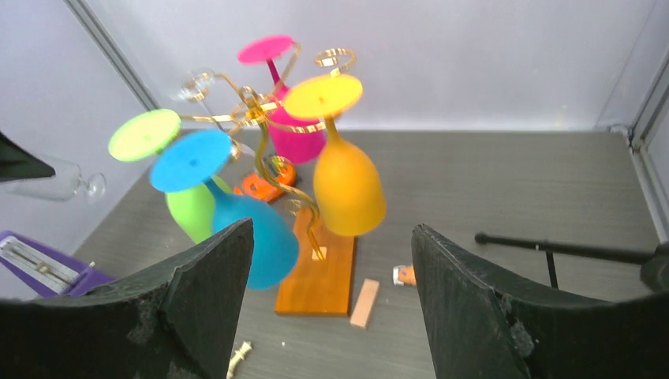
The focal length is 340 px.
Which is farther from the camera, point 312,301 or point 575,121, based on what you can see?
point 575,121

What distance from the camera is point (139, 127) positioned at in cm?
36.5

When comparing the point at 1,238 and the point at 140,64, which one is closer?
the point at 1,238

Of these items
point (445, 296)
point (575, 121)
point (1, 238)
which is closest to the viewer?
point (445, 296)

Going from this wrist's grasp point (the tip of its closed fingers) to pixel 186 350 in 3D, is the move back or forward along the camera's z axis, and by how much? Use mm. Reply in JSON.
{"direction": "back", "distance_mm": 64}

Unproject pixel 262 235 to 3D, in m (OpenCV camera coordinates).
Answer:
(-0.076, 0.046, 0.349)

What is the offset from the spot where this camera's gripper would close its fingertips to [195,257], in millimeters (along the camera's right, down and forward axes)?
(-38, 3, -50)

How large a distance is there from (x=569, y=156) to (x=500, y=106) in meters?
0.17

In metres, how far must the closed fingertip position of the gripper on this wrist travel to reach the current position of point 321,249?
0.46

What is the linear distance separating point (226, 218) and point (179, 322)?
25.9 centimetres

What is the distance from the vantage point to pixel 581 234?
0.53 meters

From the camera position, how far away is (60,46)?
2.595 feet

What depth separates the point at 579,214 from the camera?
55.3 cm

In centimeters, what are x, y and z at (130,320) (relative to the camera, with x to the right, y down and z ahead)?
(-3.8, 2.4, 6.3)

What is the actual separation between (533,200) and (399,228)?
0.24 metres

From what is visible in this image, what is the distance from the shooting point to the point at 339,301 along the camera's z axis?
0.53 m

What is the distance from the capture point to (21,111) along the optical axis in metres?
0.73

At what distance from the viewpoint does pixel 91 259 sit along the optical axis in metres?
0.75

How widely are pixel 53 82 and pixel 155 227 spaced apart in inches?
16.35

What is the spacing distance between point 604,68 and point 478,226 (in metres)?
0.36

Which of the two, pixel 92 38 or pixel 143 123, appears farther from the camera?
pixel 92 38

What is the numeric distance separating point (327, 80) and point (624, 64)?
576mm

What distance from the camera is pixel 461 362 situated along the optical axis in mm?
90

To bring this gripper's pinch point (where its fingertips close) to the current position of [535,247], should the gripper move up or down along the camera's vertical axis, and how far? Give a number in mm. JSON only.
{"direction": "down", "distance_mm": 51}

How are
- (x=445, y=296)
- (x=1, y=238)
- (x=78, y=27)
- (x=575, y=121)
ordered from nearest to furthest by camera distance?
(x=445, y=296) → (x=1, y=238) → (x=575, y=121) → (x=78, y=27)

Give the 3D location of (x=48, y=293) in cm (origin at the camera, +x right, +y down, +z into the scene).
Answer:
(-50.8, 18.1, 59.6)

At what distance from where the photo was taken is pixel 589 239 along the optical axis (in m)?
0.52
